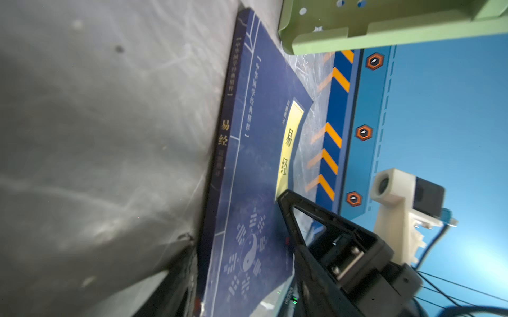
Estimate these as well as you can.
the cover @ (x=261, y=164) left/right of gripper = Right.
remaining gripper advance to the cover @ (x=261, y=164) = 55 millimetres.
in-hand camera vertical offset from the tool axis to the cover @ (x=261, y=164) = 22 millimetres up.
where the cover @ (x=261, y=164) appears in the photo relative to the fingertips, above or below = Above.
